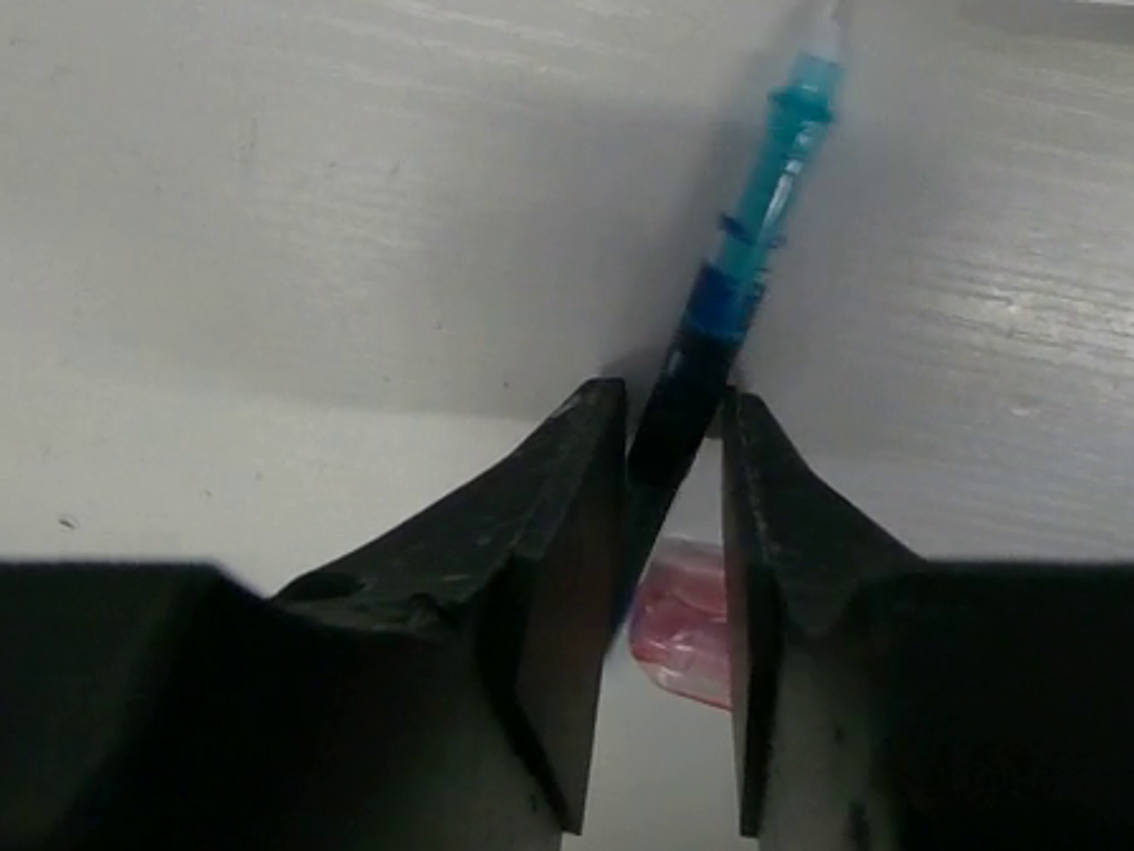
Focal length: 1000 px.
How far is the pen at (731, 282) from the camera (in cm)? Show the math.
Physical size ≈ 9.0 cm
Edges: (621, 557), (845, 0)
Size in the image = √((845 - 621)² + (557 - 0)²) = 600 px
Distance from the camera = focal length · physical size / size in the image = 1000 · 9.0 / 600 = 15.0 cm
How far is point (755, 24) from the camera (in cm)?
12.6
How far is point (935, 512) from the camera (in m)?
0.158
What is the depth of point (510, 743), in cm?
8.0
